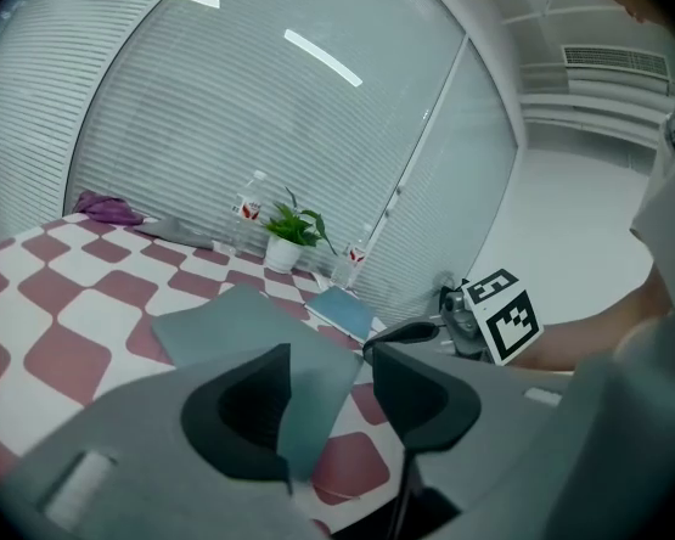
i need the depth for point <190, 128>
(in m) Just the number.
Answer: 0.329
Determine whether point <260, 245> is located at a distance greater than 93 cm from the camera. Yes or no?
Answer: No
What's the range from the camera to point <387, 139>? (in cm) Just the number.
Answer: 59.2
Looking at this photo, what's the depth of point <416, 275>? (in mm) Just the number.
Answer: 999
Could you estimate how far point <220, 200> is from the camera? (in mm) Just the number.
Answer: 454
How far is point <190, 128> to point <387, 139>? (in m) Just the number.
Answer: 0.657
